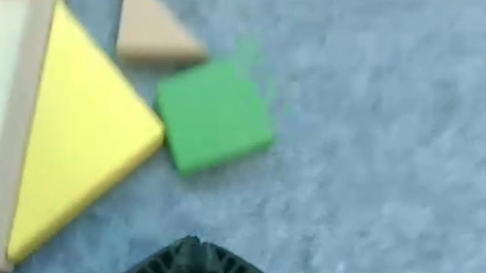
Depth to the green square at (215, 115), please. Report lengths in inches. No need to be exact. 6 inches
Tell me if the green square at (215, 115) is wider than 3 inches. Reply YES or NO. NO
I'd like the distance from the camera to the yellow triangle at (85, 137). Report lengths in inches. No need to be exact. 6 inches
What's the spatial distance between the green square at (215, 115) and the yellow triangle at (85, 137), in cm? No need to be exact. 5 centimetres
